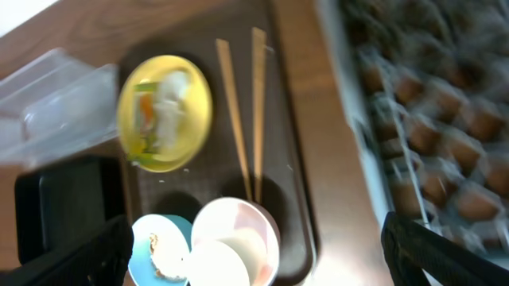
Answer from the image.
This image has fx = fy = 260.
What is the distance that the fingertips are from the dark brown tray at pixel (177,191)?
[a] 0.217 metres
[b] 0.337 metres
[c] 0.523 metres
[b]

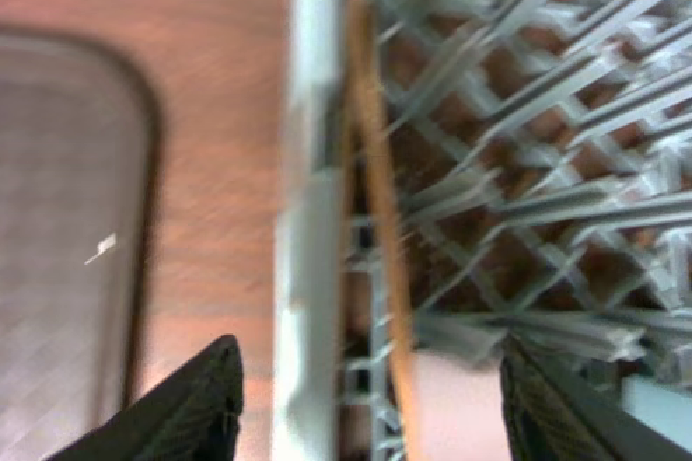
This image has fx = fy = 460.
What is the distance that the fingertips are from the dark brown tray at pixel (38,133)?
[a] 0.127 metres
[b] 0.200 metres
[b]

